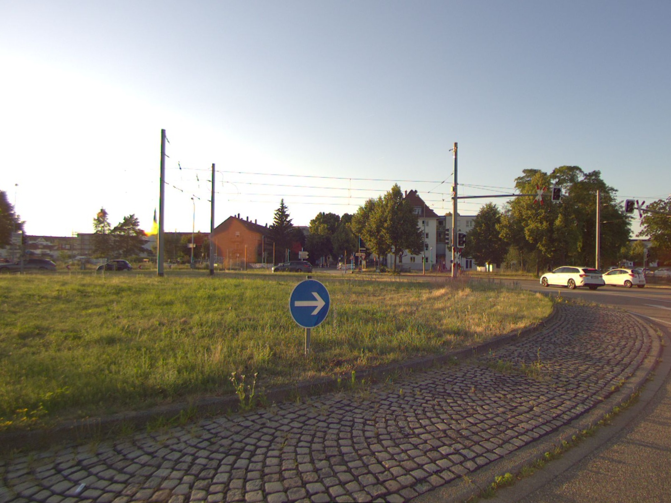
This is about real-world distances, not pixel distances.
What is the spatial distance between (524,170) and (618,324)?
47.8 metres

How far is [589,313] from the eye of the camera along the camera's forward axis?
412 inches

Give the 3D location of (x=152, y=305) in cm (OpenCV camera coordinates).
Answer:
(-388, 110, 901)

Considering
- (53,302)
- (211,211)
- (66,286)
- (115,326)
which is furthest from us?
(211,211)

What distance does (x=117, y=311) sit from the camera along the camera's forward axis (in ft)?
26.8

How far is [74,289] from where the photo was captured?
12.0 meters

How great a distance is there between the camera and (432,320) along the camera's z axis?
26.2ft

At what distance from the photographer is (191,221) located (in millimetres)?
62465

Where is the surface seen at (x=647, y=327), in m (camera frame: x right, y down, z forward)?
(6.83, 1.59, 8.68)

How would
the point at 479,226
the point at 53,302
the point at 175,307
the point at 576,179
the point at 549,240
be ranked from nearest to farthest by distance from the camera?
the point at 175,307, the point at 53,302, the point at 549,240, the point at 576,179, the point at 479,226

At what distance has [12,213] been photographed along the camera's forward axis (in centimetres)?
5301

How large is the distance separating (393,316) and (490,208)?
5556cm

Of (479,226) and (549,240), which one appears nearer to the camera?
(549,240)

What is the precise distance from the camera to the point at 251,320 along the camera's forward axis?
7.31 metres

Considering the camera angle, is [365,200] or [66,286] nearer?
[66,286]

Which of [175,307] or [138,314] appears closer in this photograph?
[138,314]

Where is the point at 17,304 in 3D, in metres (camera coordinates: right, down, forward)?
(-6.68, 1.09, 9.06)

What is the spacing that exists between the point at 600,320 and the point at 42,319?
37.9 ft

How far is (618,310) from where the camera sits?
455 inches

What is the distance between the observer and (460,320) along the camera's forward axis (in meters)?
8.13

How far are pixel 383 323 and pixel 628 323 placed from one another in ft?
19.4

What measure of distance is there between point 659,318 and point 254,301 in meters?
10.6

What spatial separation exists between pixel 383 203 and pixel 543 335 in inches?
2003
